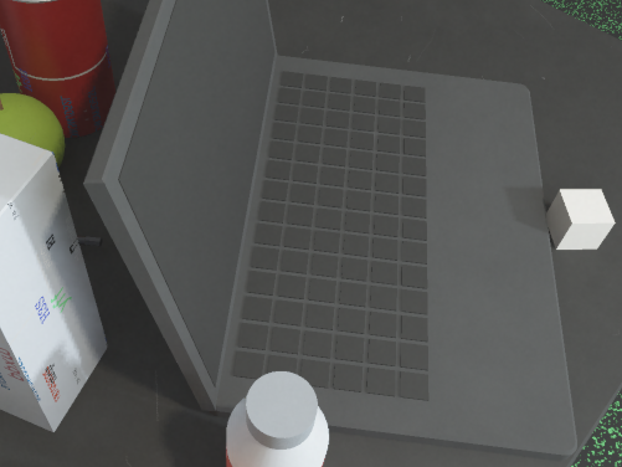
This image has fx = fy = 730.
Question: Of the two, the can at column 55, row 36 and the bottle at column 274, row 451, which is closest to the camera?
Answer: The bottle is closest.

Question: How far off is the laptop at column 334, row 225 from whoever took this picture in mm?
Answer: It's roughly 481 millimetres from the lens.

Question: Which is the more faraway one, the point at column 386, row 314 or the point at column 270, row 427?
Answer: The point at column 386, row 314 lies farther out.

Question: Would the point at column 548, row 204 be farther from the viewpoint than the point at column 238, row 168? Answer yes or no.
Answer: yes

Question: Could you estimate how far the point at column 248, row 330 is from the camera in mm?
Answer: Around 427 millimetres.

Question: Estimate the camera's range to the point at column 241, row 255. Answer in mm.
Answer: About 459 millimetres from the camera.

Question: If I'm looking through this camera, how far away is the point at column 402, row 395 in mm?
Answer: About 411 millimetres.

